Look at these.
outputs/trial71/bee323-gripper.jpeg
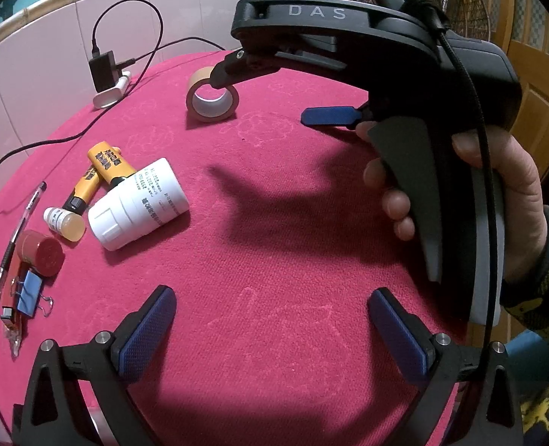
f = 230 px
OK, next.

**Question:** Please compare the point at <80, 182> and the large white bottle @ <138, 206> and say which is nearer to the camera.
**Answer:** the large white bottle @ <138, 206>

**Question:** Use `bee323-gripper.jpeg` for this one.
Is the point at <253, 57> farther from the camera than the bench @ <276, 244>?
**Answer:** no

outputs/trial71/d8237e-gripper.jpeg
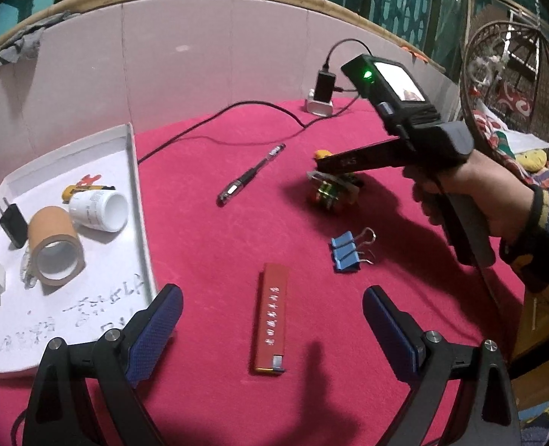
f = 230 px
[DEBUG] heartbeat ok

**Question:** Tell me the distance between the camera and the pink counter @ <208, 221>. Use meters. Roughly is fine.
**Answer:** 0.21 meters

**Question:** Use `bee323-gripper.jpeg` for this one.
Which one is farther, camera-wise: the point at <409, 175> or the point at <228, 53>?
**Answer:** the point at <228, 53>

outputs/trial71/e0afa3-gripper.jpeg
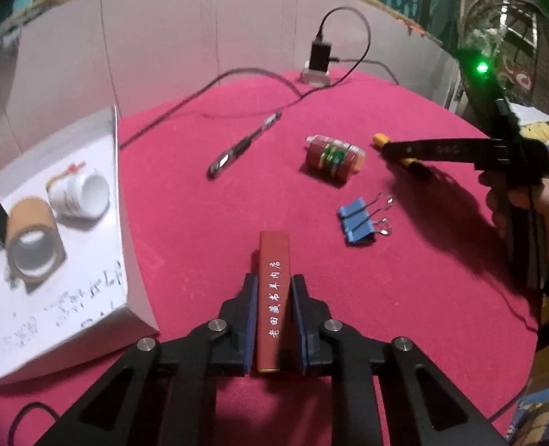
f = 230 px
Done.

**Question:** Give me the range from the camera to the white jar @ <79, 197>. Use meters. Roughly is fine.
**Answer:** 0.13 meters

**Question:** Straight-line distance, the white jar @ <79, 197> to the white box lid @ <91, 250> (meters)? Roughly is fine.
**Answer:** 0.04 meters

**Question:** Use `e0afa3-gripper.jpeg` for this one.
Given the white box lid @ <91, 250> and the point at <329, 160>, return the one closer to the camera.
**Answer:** the white box lid @ <91, 250>

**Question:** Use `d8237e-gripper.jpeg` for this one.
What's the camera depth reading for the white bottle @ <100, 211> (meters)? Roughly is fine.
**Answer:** 0.15 meters

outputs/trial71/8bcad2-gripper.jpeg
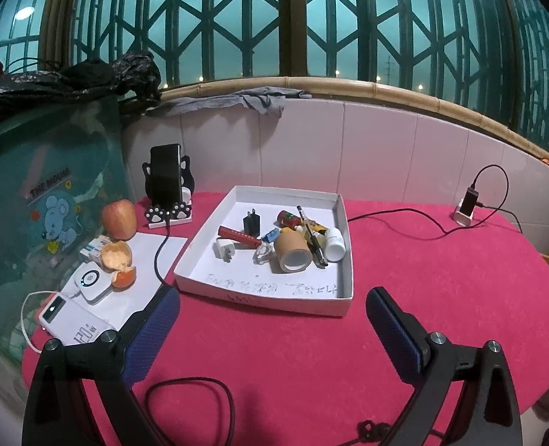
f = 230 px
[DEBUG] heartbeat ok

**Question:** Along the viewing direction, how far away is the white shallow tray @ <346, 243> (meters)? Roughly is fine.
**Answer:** 0.39 meters

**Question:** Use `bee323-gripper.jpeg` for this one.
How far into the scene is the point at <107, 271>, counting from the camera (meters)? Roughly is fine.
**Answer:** 0.11 meters

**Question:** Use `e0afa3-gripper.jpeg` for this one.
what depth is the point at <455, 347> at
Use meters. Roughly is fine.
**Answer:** 0.10 meters

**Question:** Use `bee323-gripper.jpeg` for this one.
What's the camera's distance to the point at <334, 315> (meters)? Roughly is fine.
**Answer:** 0.10 meters

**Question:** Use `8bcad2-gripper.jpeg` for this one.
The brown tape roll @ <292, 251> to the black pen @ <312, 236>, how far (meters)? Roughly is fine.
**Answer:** 0.08 meters

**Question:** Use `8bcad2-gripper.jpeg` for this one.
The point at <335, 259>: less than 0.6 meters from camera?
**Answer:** yes

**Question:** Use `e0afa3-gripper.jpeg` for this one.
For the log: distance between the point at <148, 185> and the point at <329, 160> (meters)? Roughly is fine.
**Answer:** 0.16 meters

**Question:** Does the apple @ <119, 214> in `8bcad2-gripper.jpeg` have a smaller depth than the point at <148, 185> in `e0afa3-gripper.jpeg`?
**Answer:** no

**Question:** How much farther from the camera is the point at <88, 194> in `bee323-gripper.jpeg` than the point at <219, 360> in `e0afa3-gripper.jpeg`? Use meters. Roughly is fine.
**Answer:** 0.08 meters

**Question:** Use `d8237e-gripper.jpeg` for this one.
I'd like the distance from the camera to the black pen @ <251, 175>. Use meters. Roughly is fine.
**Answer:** 0.25 meters

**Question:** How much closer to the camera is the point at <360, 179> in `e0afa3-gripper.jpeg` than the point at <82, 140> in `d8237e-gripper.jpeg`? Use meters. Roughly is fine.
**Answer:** 0.03 meters

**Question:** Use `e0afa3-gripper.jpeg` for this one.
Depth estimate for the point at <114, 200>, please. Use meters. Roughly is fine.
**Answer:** 0.17 meters

